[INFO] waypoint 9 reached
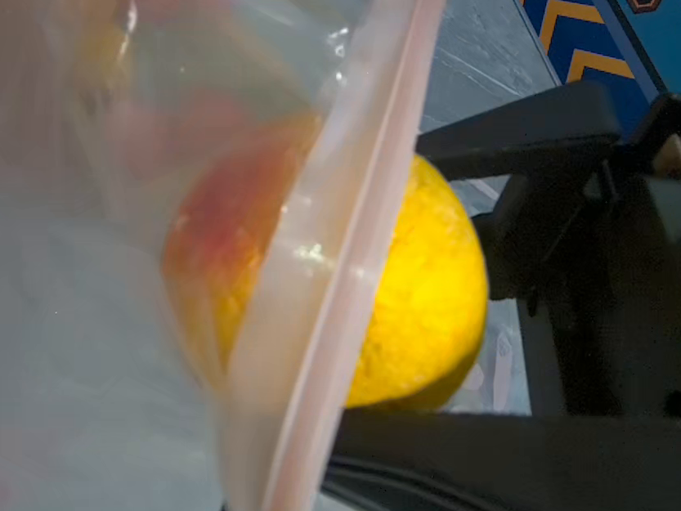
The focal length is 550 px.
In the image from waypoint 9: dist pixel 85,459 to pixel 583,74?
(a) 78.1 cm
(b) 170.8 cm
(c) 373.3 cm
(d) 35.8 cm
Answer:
a
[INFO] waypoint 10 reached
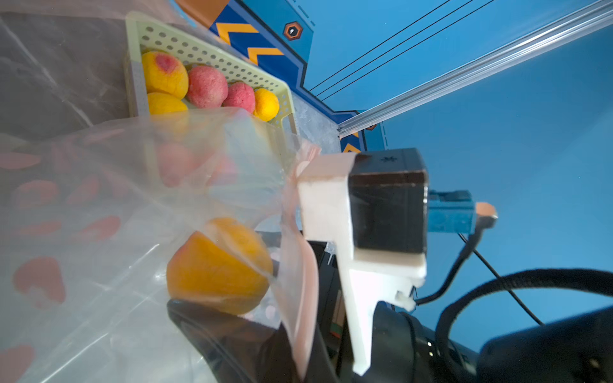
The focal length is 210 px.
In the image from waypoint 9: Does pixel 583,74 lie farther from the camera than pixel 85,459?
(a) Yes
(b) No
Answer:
a
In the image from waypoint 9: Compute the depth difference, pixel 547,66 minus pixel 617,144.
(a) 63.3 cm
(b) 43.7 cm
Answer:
a
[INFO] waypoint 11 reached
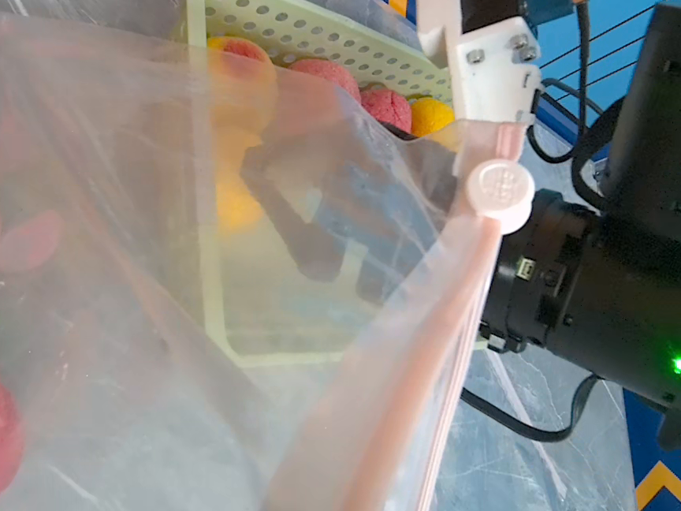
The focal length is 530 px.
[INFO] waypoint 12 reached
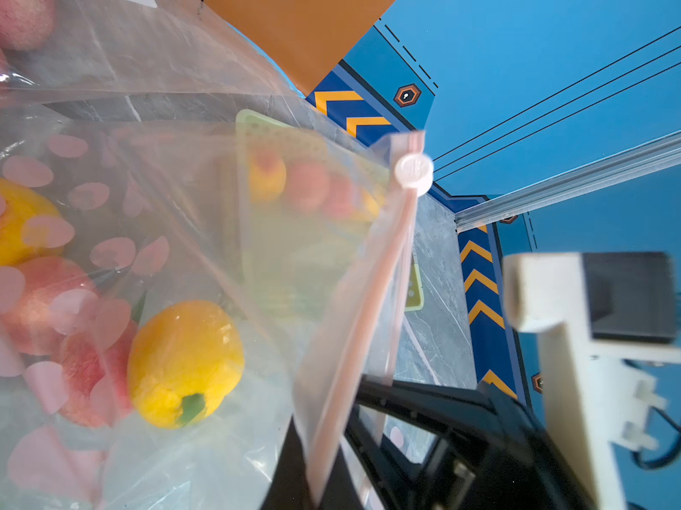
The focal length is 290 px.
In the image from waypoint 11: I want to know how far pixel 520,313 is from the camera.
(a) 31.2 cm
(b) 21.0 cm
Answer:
b
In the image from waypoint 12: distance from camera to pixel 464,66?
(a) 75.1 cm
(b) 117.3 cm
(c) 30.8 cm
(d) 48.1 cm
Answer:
d
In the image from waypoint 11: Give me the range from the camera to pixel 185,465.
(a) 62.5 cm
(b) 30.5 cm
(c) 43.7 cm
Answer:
b
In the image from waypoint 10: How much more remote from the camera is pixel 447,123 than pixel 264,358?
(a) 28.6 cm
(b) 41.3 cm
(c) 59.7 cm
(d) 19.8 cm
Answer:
c
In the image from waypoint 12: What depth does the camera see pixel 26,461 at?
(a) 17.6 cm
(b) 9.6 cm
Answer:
a
